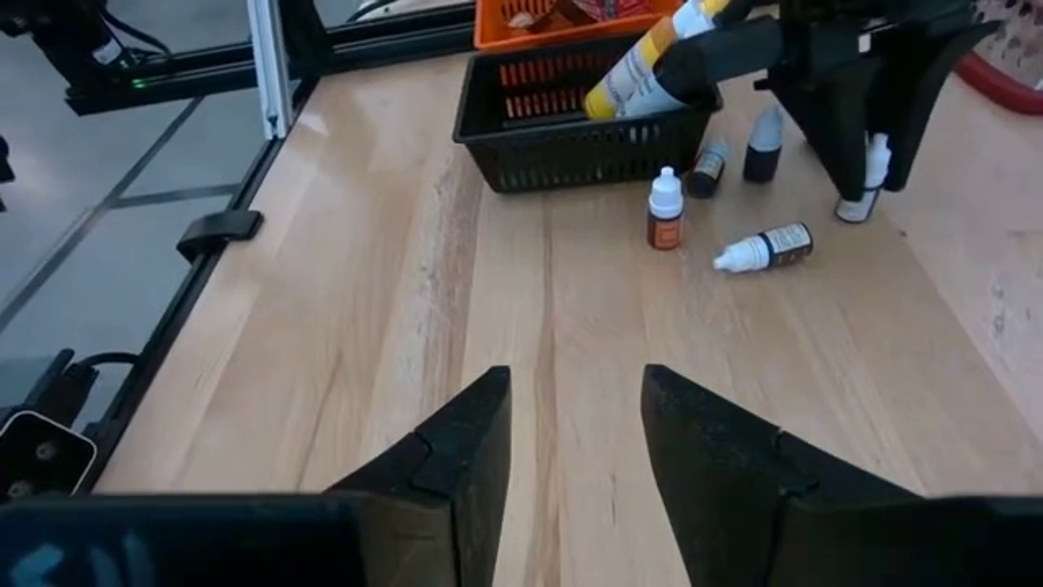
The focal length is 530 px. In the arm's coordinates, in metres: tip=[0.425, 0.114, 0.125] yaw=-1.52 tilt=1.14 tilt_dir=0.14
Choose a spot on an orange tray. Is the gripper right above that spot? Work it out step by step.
Orange tray: at (497, 39)
Where the gripper would land: (616, 579)
Error right in the image ~ -0.044 m
Error up in the image ~ 0.382 m
Image right, in the arm's axes = (cos(yaw), sin(yaw)) = (cos(-1.52), sin(-1.52)) = (0.051, -0.999)
Image up, in the arm's axes = (-sin(yaw), cos(yaw)) = (0.999, 0.051)
Move = error right * image right + error up * image up = -0.044 * (0.051, -0.999) + 0.382 * (0.999, 0.051) = (0.379, 0.063) m
Goal = tip + move = (0.425, 0.114) + (0.379, 0.063) = (0.804, 0.177) m
Length of the move = sqrt(0.379**2 + 0.063**2) = 0.384 m
Lined up (within 0.02 m)? 0.384 >= 0.02, so no
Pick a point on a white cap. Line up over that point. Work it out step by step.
White cap: at (664, 198)
Where the gripper would land: (616, 579)
Error right in the image ~ 0.049 m
Error up in the image ~ 0.171 m
Image right, in the arm's axes = (cos(yaw), sin(yaw)) = (cos(-1.52), sin(-1.52)) = (0.051, -0.999)
Image up, in the arm's axes = (-sin(yaw), cos(yaw)) = (0.999, 0.051)
Move = error right * image right + error up * image up = 0.049 * (0.051, -0.999) + 0.171 * (0.999, 0.051) = (0.173, -0.040) m
Goal = tip + move = (0.425, 0.114) + (0.173, -0.040) = (0.598, 0.074) m
Length of the move = sqrt(0.173**2 + (-0.040)**2) = 0.178 m
Already lined up (within 0.02 m)? 0.178 >= 0.02, so no
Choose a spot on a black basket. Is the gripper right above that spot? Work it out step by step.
Black basket: at (541, 149)
Where the gripper would land: (616, 579)
Error right in the image ~ -0.014 m
Error up in the image ~ 0.226 m
Image right, in the arm's axes = (cos(yaw), sin(yaw)) = (cos(-1.52), sin(-1.52)) = (0.051, -0.999)
Image up, in the arm's axes = (-sin(yaw), cos(yaw)) = (0.999, 0.051)
Move = error right * image right + error up * image up = -0.014 * (0.051, -0.999) + 0.226 * (0.999, 0.051) = (0.225, 0.026) m
Goal = tip + move = (0.425, 0.114) + (0.225, 0.026) = (0.650, 0.140) m
Length of the move = sqrt(0.225**2 + 0.026**2) = 0.226 m
Lined up (within 0.02 m)? 0.226 >= 0.02, so no
